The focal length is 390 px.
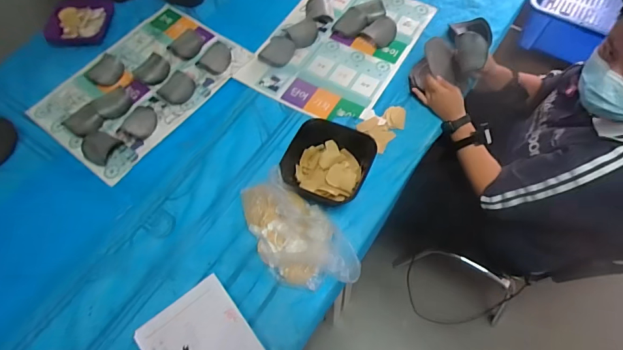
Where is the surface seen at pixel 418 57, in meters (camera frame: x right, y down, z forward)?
(0.303, -0.334, 1.119)

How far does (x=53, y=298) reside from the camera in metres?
0.87

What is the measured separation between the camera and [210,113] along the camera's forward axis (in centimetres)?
106.7

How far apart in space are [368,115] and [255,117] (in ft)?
0.98

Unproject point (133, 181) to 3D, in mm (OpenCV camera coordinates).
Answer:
(-432, 15, 959)

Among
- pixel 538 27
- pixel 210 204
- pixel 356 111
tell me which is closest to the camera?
pixel 210 204

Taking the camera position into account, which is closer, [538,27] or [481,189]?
[481,189]

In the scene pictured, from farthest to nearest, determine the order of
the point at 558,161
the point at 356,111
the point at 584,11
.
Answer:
the point at 584,11 > the point at 356,111 > the point at 558,161

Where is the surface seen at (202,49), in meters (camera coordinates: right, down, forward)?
(-0.327, -0.375, 1.178)

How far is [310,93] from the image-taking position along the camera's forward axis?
1086 mm

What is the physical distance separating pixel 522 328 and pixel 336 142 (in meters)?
1.49

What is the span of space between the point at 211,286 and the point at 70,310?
0.31 m

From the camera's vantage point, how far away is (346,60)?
1.14 m

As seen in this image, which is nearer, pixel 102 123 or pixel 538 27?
pixel 102 123

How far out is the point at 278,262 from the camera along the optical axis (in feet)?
2.75

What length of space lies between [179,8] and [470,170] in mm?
1042

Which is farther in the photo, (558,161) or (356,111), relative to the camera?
(356,111)

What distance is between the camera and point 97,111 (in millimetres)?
1061

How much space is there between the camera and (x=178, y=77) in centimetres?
111.4

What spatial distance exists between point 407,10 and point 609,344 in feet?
5.45

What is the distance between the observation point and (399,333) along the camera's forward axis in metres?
1.53

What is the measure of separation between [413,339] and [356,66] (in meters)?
1.06

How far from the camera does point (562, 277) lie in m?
1.04
